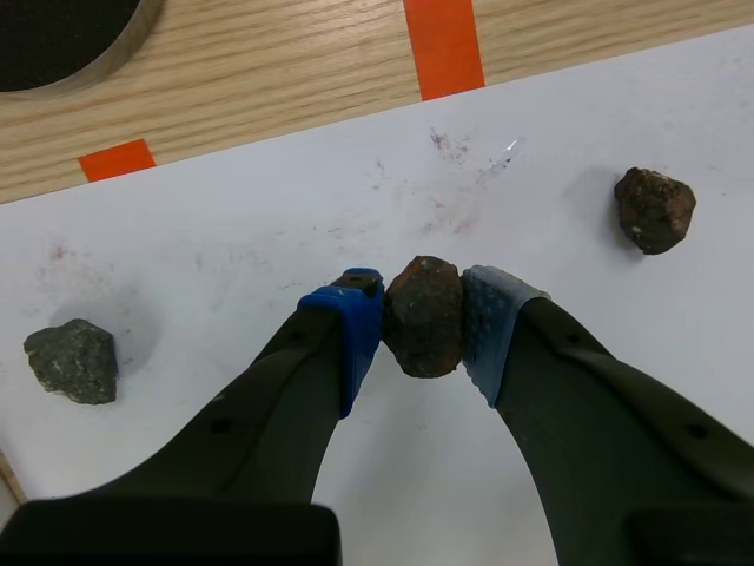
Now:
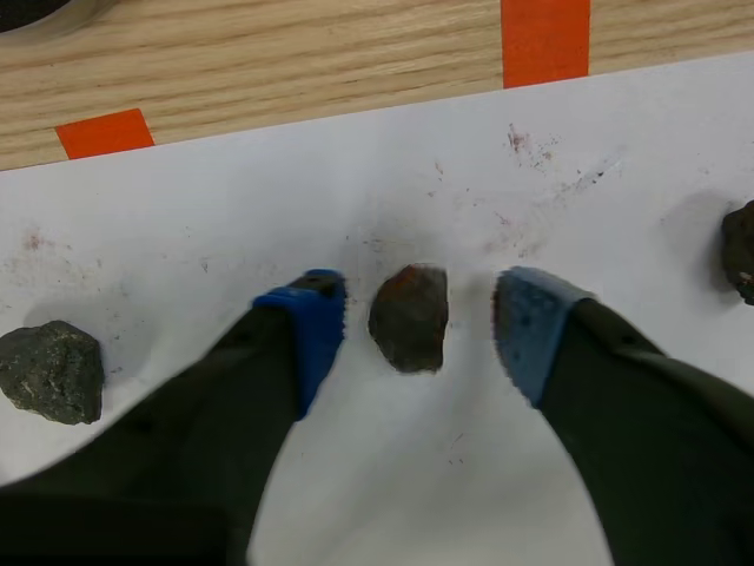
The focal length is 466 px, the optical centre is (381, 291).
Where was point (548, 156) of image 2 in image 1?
[465, 149]
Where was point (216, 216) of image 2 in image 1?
[207, 219]
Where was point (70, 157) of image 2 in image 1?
[89, 180]
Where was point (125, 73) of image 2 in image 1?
[132, 113]
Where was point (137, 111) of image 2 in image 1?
[142, 140]
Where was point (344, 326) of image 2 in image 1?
moved
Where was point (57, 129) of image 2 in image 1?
[79, 159]
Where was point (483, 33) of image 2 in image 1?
[401, 62]
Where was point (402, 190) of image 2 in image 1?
[354, 186]
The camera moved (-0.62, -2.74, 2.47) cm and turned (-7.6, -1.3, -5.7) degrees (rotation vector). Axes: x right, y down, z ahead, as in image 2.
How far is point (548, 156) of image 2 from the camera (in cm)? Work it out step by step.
In image 1: (465, 149)
Lens distortion: small
Corrected for the turn = (465, 149) rotated by (7.6, 1.3, 5.7) degrees = (498, 88)
Parallax in y = 88 - 156 = -68 px
Pixels from centre = 88 - 291 = -203 px
Depth = (focal length * move down - pixels from centre * move ahead) / parallax = (466 * (-2.74) - (-203) * 2.47) / (-68) = (-1276.84 - (-501.41)) / (-68) = -775.43 / (-68) = 11.4 cm
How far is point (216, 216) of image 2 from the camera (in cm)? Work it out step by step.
In image 1: (207, 219)
Lens distortion: small
Corrected for the turn = (207, 219) rotated by (7.6, 1.3, 5.7) degrees = (225, 138)
Parallax in y = 138 - 216 = -78 px
Pixels from centre = 138 - 291 = -153 px
Depth = (focal length * move down - pixels from centre * move ahead) / parallax = (466 * (-2.74) - (-153) * 2.47) / (-78) = (-1276.84 - (-377.91)) / (-78) = -898.93 / (-78) = 11.5 cm
